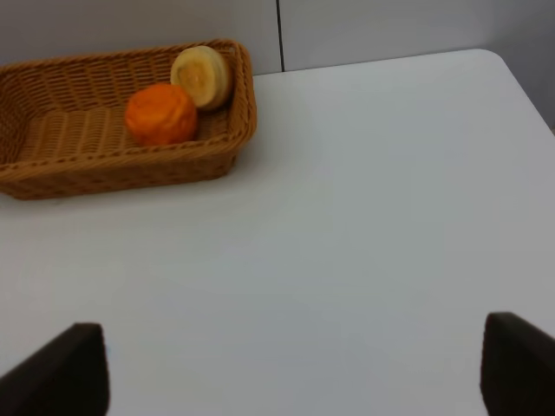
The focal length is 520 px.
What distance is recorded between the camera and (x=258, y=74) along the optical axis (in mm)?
680

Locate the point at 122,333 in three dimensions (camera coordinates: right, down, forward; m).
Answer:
(-0.124, 0.099, 0.427)

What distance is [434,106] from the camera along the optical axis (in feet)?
2.002

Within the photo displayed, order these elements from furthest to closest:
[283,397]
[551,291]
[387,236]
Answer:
[387,236] > [551,291] > [283,397]

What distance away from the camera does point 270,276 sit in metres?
0.455

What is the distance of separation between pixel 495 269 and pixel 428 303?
0.228ft

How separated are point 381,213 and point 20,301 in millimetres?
334

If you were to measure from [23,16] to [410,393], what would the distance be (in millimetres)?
557

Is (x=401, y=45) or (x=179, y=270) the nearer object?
(x=179, y=270)

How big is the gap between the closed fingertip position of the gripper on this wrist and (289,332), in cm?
30.2

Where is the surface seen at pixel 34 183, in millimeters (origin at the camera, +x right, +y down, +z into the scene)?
(-231, -27, 505)

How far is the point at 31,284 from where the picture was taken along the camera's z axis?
470 mm

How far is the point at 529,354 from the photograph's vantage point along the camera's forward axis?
97mm

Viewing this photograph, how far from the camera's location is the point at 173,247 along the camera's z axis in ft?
1.601

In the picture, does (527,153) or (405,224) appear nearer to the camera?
(405,224)

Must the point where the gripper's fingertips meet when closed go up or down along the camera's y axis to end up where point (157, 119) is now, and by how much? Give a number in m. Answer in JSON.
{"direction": "up", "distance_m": 0.123}

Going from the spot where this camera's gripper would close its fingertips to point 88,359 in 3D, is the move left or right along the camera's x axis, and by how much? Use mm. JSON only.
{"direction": "left", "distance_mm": 44}

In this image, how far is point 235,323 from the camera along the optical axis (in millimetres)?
424

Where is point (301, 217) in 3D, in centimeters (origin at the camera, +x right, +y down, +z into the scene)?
(2.5, 0.6, 50.1)

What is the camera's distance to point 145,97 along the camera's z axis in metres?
0.544

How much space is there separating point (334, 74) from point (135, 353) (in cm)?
43.0

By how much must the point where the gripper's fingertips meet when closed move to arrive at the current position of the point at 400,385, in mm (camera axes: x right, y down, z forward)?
(85, 94, 259)

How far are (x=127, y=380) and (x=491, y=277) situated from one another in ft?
0.990

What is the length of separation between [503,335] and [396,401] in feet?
0.942

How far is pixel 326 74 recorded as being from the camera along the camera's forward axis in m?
0.677

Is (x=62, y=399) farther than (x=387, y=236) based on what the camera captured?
No

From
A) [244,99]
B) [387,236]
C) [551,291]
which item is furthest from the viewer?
[244,99]
